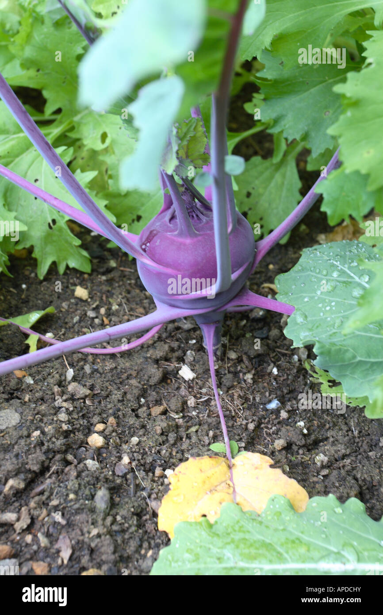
<question>Give me the depth of the green leaf at column 151, row 132.</question>
<answer>about 12.3 inches</answer>
